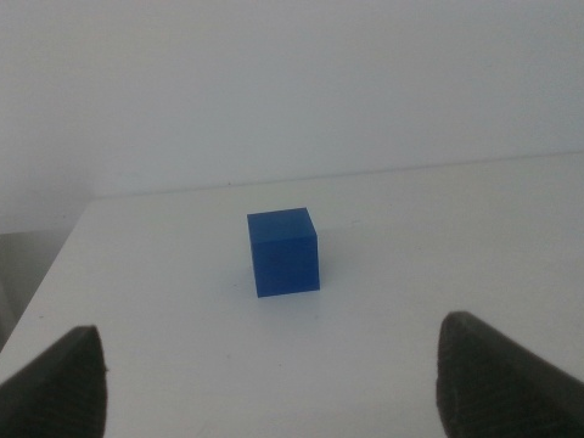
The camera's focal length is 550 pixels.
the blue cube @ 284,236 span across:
5.0 cm
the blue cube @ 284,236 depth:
41.4 cm
